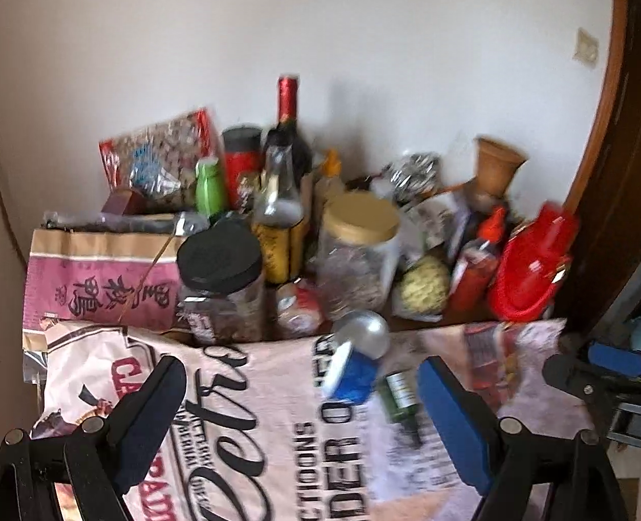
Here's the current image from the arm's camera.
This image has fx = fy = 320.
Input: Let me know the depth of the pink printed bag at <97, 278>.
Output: 13.7 in
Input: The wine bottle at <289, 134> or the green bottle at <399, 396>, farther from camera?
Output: The wine bottle
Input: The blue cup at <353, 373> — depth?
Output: 11.8 in
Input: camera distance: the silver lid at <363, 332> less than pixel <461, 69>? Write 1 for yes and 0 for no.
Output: 1
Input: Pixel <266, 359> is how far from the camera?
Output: 14.0 in
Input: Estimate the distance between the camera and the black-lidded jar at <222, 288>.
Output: 11.1 in
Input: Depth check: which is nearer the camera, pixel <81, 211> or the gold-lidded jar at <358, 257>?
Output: The gold-lidded jar at <358, 257>
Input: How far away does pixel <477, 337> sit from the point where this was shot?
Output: 16.2 in
